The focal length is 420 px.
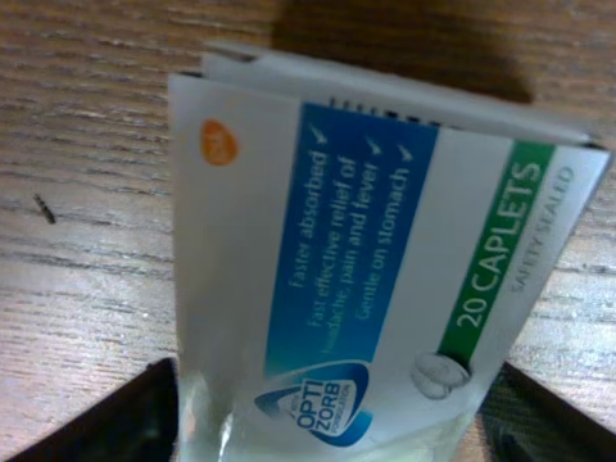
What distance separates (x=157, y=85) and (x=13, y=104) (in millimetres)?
28

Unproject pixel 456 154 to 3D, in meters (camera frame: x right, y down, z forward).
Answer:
(0.016, -0.008, 0.043)

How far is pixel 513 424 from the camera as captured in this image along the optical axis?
2.97 inches

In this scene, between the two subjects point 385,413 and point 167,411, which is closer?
point 385,413

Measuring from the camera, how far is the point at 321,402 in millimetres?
60

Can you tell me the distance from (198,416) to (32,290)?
0.056m

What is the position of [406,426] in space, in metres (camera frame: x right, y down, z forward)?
(0.015, 0.030, 0.062)

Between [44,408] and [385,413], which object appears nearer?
[385,413]

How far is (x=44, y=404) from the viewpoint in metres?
0.115

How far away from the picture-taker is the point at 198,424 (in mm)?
69

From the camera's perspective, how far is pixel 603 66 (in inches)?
2.46

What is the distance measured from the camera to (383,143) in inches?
1.70

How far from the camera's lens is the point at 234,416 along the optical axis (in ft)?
0.213

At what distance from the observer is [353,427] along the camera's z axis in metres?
0.062

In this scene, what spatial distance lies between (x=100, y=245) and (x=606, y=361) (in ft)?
0.369

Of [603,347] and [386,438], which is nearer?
[386,438]

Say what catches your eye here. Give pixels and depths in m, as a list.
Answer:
- caplet box (358, 257): 0.049 m
